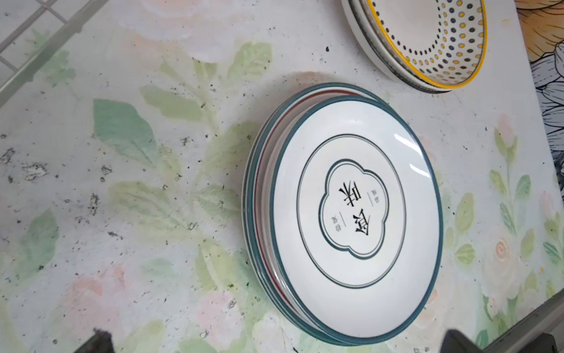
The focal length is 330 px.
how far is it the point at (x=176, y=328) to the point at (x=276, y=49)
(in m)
~0.224 metres
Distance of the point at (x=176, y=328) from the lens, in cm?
~22.4 centimetres
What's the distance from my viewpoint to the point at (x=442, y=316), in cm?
~35.2 centimetres
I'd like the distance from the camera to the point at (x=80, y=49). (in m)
~0.215 metres
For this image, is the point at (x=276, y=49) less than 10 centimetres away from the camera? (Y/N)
N
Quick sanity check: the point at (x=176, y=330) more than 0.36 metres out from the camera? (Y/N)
N
